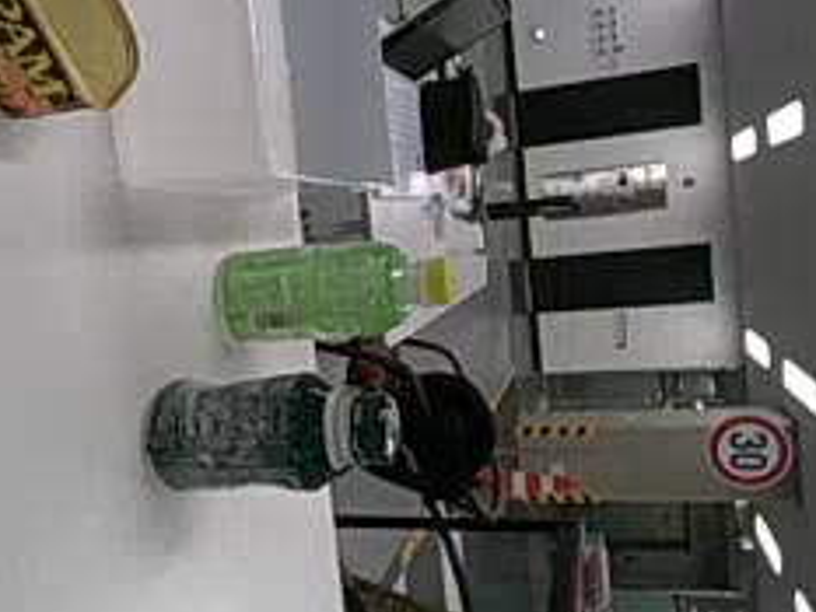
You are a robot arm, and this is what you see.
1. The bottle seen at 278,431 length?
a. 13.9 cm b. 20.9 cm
a. 13.9 cm
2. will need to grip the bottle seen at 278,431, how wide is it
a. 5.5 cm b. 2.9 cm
a. 5.5 cm
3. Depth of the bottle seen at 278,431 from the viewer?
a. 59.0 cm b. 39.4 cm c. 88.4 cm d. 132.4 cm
b. 39.4 cm
